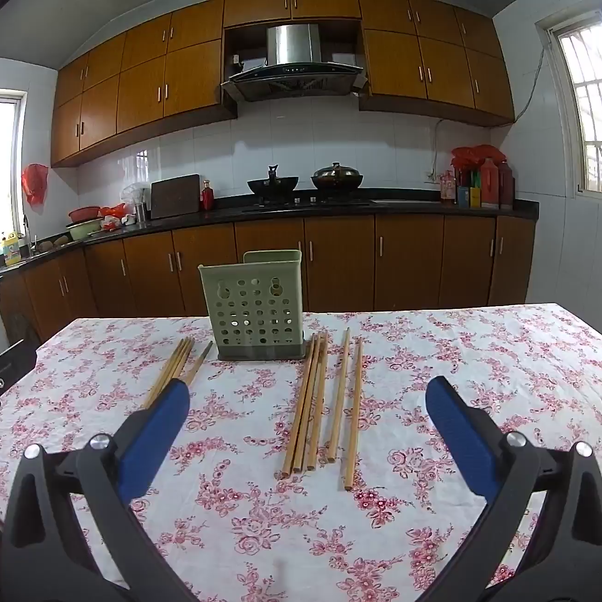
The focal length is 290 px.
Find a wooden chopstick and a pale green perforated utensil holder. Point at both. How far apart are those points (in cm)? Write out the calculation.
Wooden chopstick: at (360, 358), depth ≈ 38.7 cm
Pale green perforated utensil holder: at (254, 297), depth ≈ 36.4 cm
Difference in the image plane ≈ 16.4 cm
Depth difference = 38.7 − 36.4 = 2.3 cm
Distance = √(difference in the image plane² + depth difference²) = √(16.4² + 2.3²) = 16.6 cm
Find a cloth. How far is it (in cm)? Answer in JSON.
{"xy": [241, 534], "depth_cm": 16.1}
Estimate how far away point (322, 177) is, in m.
1.585
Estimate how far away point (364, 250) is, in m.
1.520
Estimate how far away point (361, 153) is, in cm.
182.5
